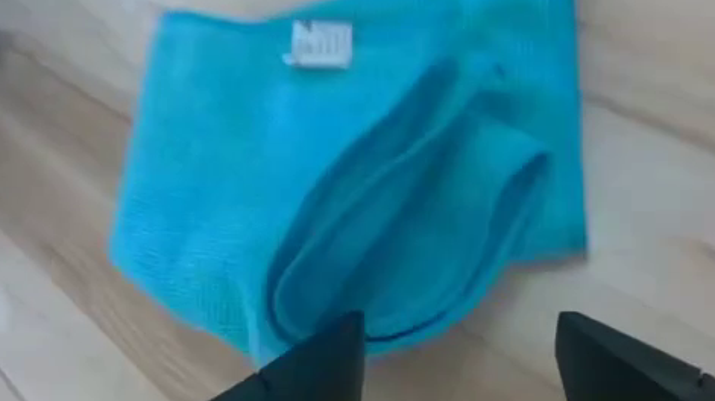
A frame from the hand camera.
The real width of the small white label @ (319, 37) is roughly 1.9 cm.
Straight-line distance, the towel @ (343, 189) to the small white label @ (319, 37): 5.8 cm.
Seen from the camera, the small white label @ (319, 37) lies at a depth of 15.9 cm.
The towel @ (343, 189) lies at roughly 13.6 cm from the camera.
